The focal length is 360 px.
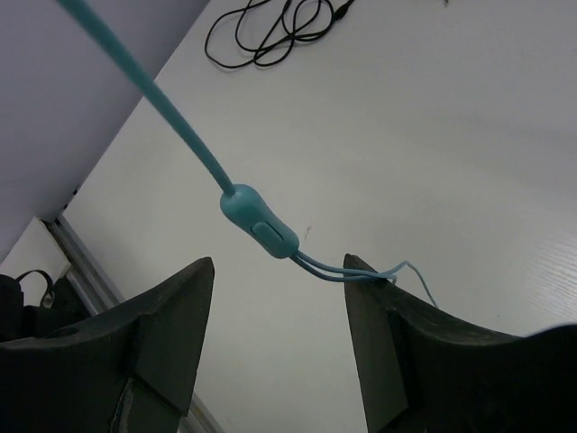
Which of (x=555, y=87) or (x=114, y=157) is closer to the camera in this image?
(x=555, y=87)

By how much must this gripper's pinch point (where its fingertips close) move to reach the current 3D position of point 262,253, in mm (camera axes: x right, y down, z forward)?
(-22, 14, 205)

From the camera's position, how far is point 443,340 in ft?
0.206

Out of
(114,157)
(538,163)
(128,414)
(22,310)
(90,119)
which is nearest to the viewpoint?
(128,414)

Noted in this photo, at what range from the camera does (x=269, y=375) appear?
0.992 feet

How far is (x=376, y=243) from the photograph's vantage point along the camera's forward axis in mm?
299

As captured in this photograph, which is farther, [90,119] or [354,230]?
[90,119]

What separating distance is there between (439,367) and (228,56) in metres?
0.543

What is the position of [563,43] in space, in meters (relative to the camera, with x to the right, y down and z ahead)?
(0.222, -0.142, 0.286)

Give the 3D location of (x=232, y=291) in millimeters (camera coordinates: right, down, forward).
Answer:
(-58, 72, 355)

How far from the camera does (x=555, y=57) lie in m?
0.285

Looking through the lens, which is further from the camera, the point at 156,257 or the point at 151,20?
the point at 151,20

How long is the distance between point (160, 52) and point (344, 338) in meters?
0.616

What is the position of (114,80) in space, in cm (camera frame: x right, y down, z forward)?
(-30.9, -24.3, 62.0)

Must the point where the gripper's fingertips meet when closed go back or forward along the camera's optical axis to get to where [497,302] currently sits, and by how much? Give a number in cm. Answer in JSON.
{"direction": "forward", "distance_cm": 9.1}

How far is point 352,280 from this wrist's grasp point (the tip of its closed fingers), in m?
0.034

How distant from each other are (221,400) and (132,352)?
0.277 meters

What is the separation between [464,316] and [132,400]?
0.234 meters

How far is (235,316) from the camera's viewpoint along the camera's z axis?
13.47 inches

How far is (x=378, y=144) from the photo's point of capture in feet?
1.100

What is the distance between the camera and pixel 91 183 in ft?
1.896

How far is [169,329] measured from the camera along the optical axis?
9.7cm

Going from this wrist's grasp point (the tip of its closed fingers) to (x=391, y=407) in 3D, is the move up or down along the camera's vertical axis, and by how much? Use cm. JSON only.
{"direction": "down", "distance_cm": 2.4}

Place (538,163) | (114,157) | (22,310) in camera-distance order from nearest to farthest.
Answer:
(538,163), (22,310), (114,157)

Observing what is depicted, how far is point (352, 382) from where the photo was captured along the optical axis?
267mm

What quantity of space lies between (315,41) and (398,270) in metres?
0.308

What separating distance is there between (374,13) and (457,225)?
27.6 cm
